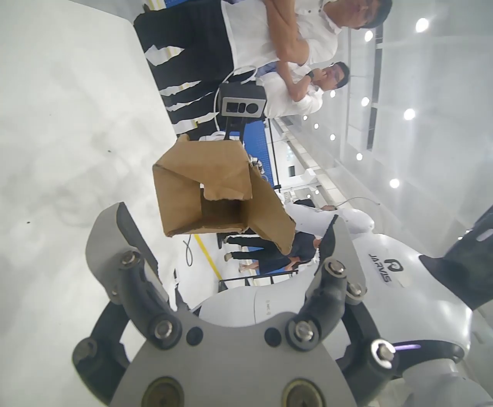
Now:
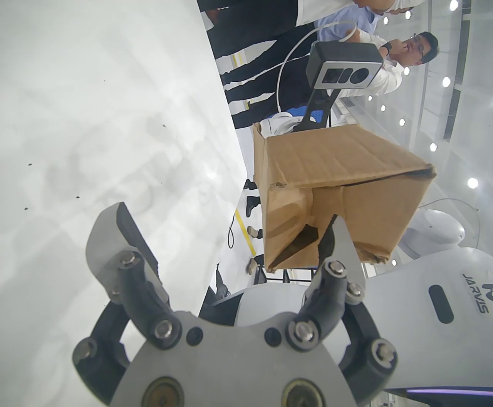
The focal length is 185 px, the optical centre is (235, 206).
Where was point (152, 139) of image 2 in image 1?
[98, 156]
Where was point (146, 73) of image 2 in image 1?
[91, 98]
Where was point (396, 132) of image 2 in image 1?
[329, 145]
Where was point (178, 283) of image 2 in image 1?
hidden
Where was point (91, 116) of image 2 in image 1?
[41, 137]
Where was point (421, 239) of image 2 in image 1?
hidden
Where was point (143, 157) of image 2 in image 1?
[90, 171]
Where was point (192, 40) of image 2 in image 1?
[135, 68]
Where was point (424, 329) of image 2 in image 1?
hidden
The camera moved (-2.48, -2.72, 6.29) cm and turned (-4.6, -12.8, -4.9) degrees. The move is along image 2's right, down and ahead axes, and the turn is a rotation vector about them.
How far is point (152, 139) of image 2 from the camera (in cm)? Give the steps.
Same point in image 1: (98, 156)
Lens distortion: small
Corrected for the turn = (98, 156) rotated by (4.6, 12.8, 4.9) degrees = (156, 138)
Parallax in x = 156 - 152 = 4 px, too small to triangulate
Depth by eye ~ 30.1 cm
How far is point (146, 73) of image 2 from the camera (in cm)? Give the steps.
Same point in image 1: (91, 98)
Lens distortion: too large to triangulate
Depth by eye ~ 29.4 cm
